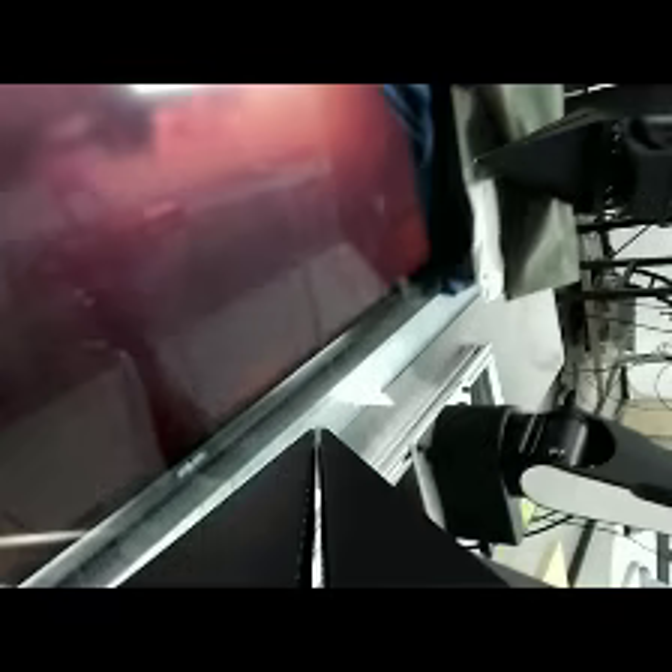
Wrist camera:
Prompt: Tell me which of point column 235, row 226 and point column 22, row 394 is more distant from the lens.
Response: Point column 235, row 226

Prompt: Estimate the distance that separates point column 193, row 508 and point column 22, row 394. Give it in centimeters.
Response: 14.4 cm

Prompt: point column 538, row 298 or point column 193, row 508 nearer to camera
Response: Point column 193, row 508

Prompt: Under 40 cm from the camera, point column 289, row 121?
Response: No

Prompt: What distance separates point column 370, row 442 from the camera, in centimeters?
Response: 64.1 cm

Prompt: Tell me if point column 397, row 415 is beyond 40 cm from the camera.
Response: Yes

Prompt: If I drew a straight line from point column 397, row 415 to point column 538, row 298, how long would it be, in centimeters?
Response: 48.2 cm

